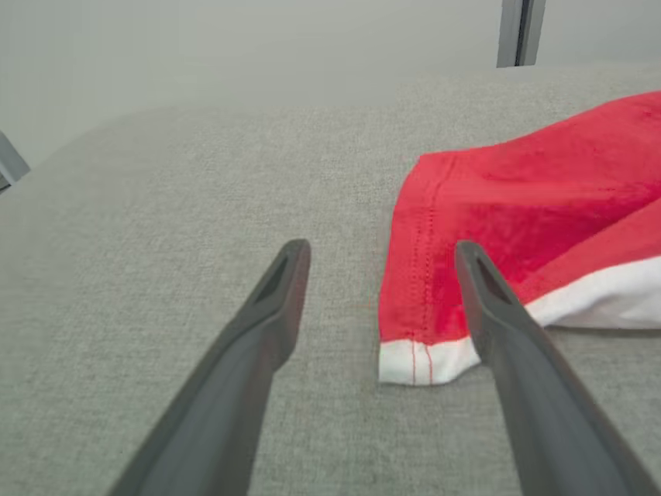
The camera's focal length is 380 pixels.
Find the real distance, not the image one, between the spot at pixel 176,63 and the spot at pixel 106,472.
I'd say 26.6 inches.
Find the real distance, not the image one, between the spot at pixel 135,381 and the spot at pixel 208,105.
I'd say 11.3 inches.
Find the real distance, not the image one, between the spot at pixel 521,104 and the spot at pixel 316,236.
I'd say 7.1 inches.
